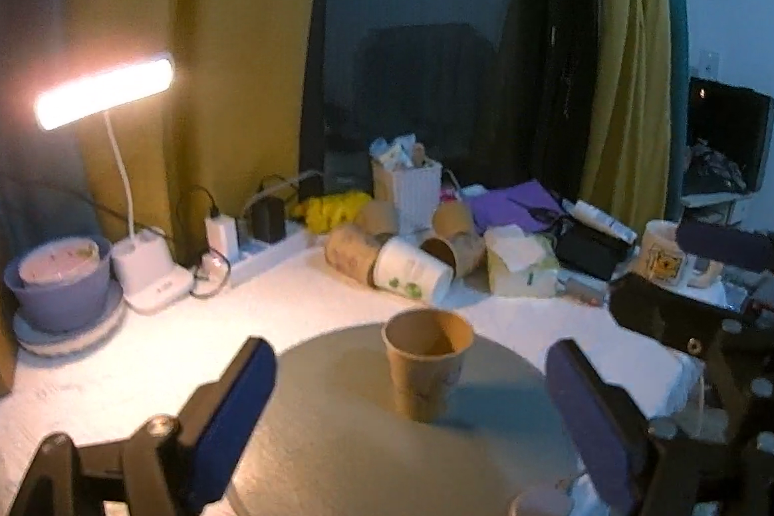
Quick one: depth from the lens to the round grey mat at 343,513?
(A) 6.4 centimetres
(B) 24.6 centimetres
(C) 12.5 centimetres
B
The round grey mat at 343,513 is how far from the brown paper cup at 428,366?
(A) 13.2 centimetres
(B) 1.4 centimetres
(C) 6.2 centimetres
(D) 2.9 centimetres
A
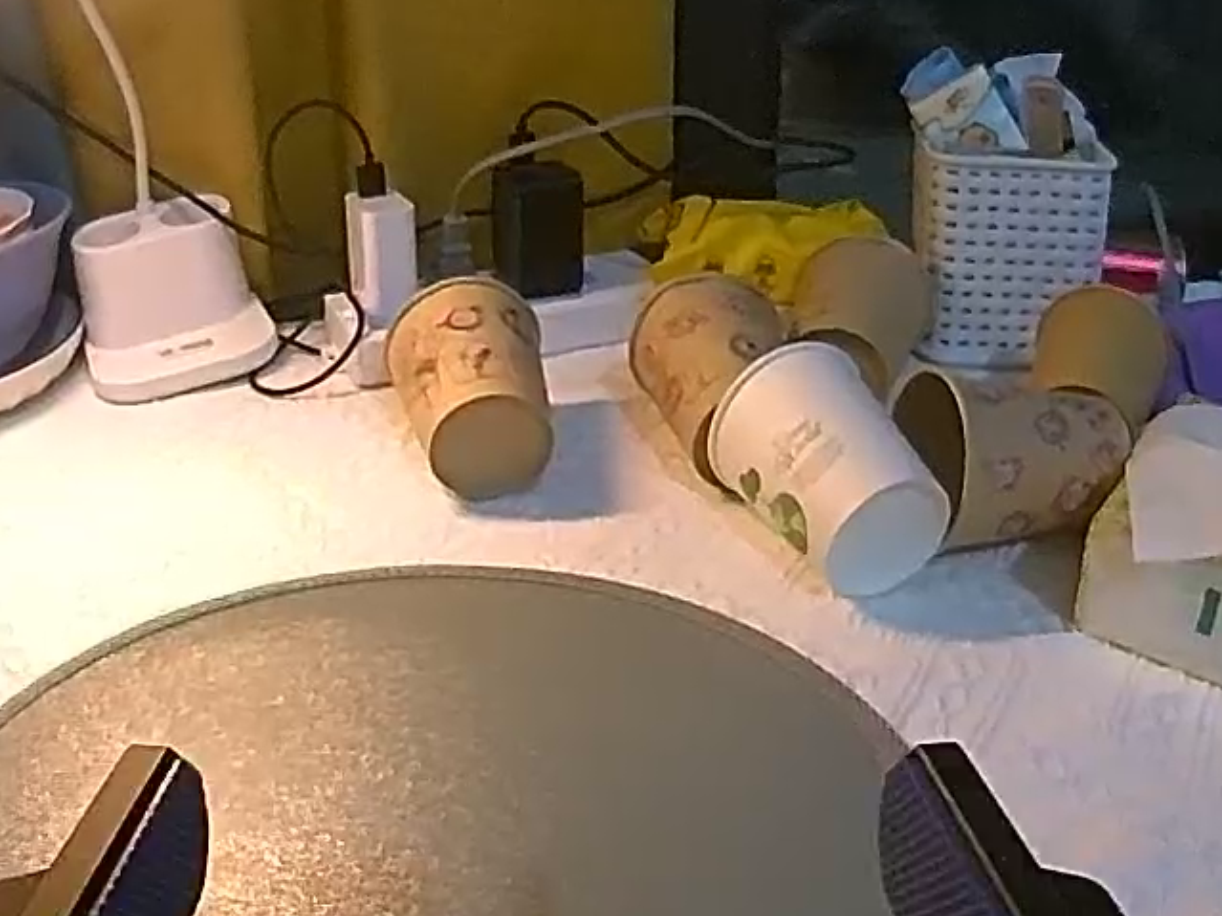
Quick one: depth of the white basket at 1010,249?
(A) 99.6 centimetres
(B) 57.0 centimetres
B
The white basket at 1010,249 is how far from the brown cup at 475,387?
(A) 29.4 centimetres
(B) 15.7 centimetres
A
